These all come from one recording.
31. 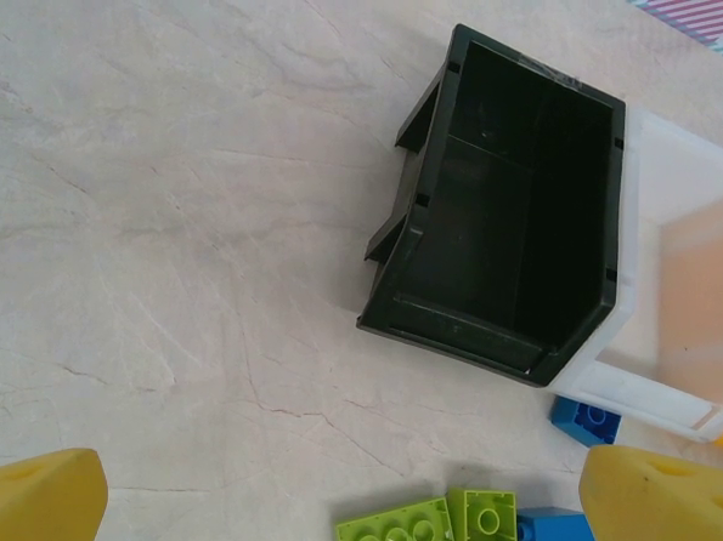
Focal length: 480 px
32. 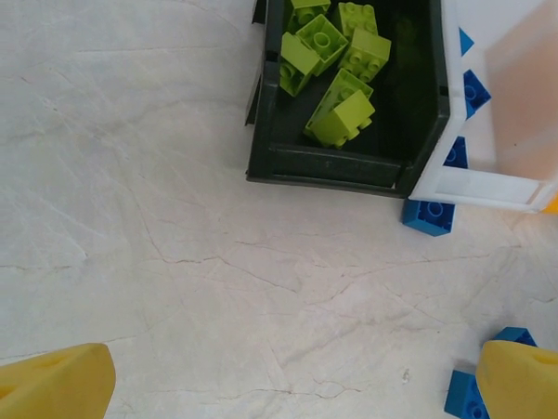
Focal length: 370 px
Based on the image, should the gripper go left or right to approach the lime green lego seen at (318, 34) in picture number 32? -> Right.
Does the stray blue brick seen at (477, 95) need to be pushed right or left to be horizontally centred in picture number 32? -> Left.
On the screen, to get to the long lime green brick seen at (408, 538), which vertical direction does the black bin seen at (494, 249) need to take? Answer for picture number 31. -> Down.
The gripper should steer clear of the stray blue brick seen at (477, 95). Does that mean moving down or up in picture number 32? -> Down.
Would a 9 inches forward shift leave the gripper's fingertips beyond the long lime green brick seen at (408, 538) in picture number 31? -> Yep.
